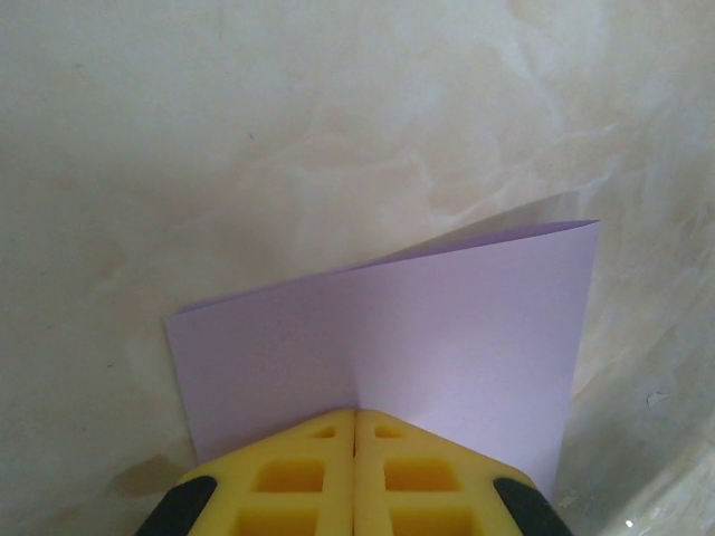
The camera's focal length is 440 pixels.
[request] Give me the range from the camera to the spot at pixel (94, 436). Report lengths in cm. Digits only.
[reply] 6.8
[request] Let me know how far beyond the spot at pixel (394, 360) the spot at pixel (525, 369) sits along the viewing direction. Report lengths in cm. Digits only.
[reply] 2.3
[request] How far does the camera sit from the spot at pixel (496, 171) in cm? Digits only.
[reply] 9.5
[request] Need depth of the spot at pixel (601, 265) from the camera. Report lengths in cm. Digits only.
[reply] 12.4
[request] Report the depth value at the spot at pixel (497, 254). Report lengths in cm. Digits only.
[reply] 9.8
